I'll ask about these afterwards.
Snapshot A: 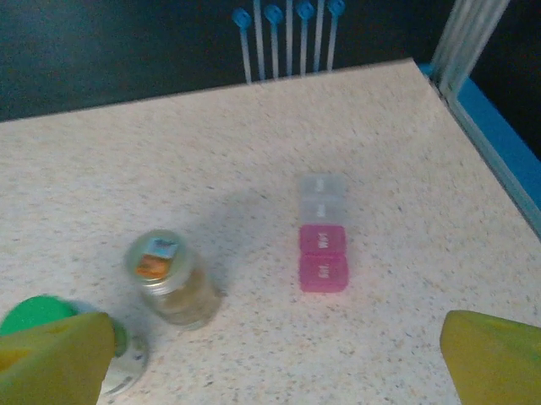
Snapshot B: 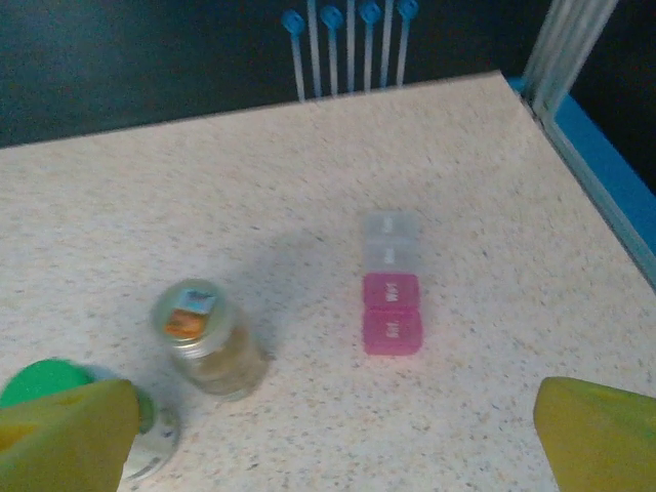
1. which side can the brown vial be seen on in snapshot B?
left
